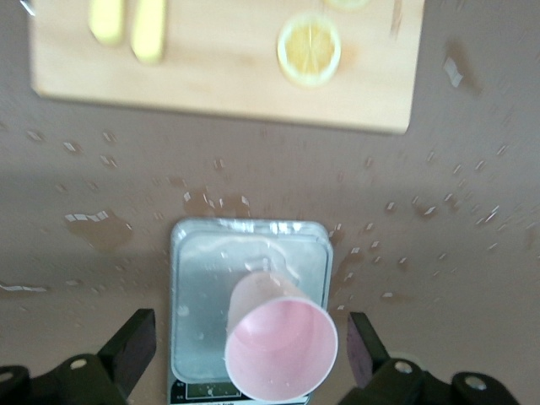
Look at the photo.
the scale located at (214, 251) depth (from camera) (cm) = 28
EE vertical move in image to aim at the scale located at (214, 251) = up
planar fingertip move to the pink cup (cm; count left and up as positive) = -2, -6
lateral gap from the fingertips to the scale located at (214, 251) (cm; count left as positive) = +4
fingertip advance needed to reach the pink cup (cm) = 10
